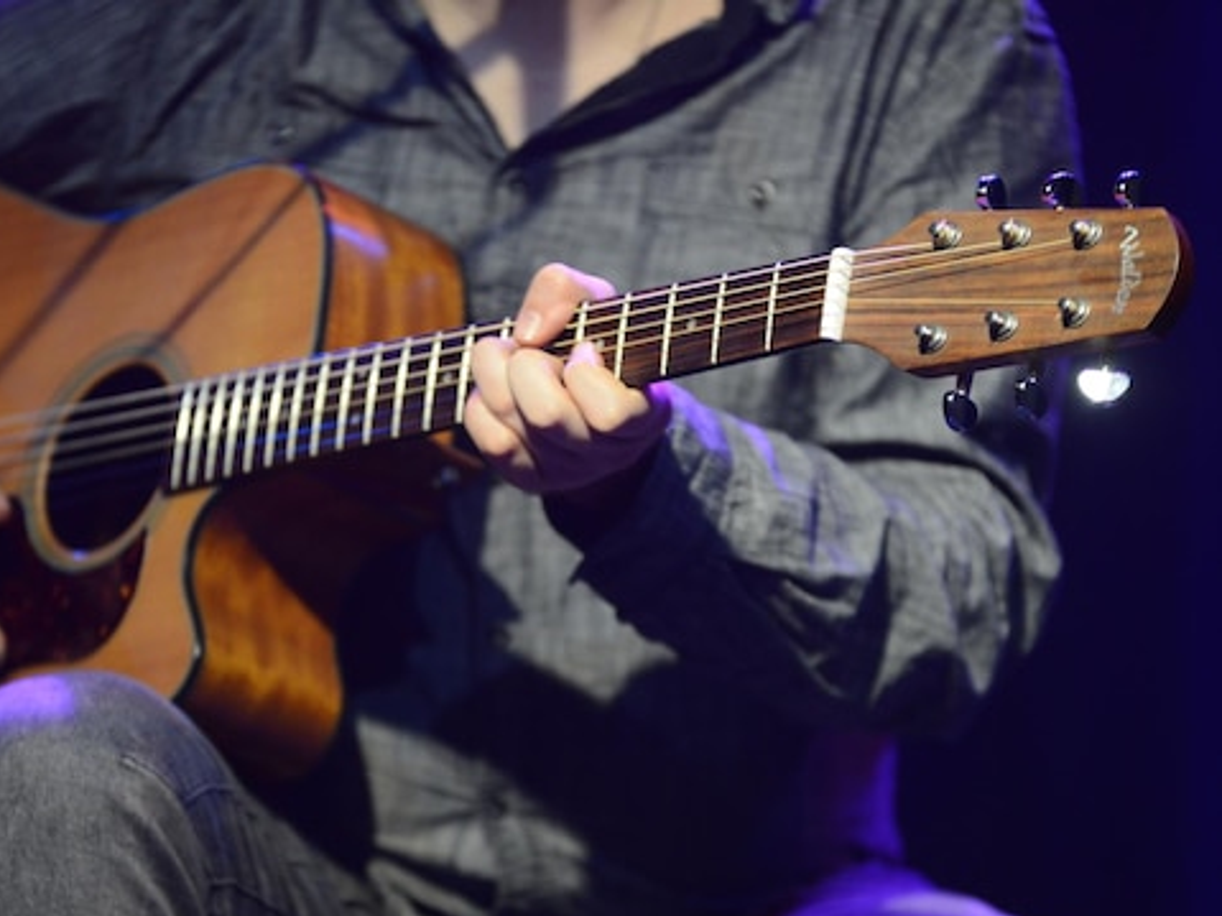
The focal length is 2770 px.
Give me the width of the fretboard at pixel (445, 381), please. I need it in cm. Approximately 5.9 cm
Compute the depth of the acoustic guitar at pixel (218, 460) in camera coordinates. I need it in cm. Approximately 178.4 cm
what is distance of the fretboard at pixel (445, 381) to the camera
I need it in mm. Approximately 1646 mm
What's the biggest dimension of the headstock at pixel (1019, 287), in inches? Approximately 7.3 in
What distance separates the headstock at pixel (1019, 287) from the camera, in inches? Approximately 57.7 in
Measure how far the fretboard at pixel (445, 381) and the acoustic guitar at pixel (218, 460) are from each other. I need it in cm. Approximately 20.5 cm
